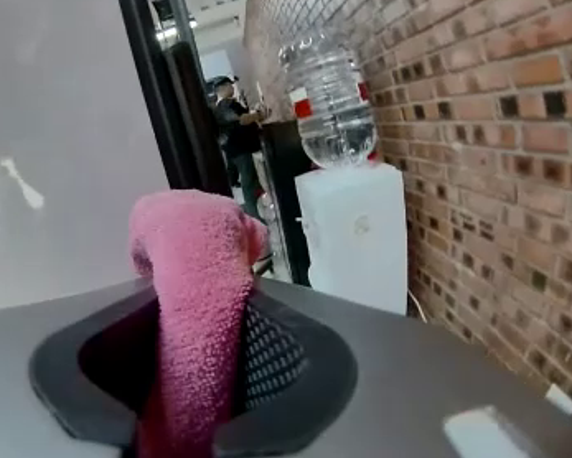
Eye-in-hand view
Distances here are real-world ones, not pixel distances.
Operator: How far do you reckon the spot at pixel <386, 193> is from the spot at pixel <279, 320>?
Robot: 68.3 cm
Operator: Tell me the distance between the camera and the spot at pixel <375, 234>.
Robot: 73.9 cm
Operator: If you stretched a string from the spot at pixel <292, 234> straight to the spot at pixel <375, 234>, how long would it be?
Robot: 77.3 cm
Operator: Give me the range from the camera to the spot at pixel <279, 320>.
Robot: 8.4 cm
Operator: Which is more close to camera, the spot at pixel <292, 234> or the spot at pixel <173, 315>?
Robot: the spot at pixel <173, 315>
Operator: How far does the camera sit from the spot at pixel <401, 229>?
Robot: 76.5 cm
